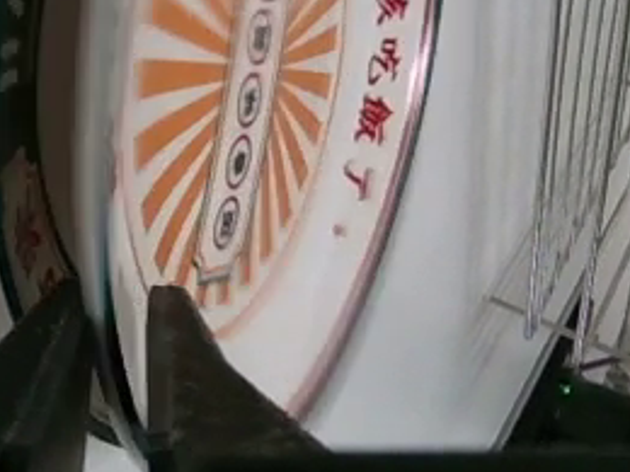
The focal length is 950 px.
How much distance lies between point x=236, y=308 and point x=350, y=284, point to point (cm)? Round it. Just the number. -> 6
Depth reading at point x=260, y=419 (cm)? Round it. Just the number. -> 9
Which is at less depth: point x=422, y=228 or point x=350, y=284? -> point x=350, y=284
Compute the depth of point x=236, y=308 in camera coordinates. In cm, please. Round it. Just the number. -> 21
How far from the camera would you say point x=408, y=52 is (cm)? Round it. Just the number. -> 27
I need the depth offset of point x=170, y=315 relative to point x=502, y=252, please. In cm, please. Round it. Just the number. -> -41
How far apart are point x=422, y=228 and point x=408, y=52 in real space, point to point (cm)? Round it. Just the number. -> 14
